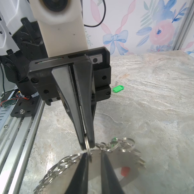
L/R of the green key near (118, 88) w.r.t. gripper: right
tool tip to the green key near (118, 88) along axis (inches): 12.0
